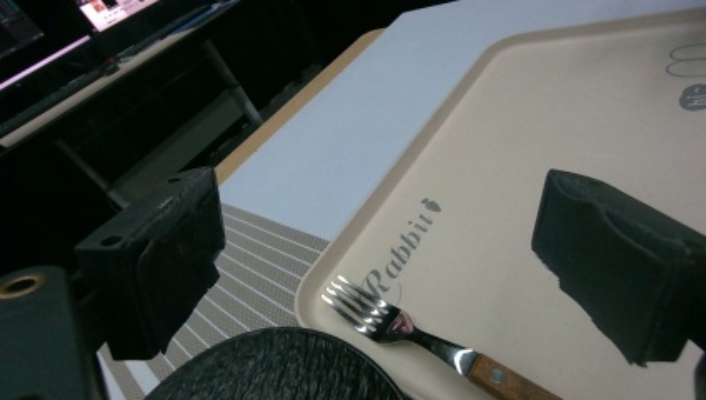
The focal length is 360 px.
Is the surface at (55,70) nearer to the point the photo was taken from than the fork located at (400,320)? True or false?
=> False
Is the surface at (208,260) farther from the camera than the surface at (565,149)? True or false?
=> False
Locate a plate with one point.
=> (283,367)
